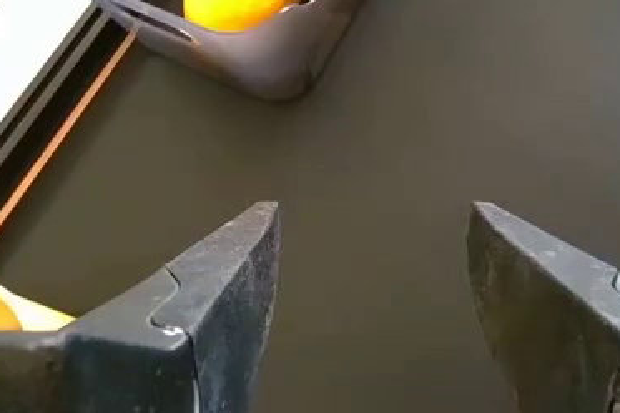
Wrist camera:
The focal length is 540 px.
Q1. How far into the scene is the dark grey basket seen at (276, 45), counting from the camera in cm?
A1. 24.1

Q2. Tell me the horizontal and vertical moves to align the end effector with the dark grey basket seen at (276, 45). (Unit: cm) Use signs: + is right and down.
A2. (-3.4, -0.9)

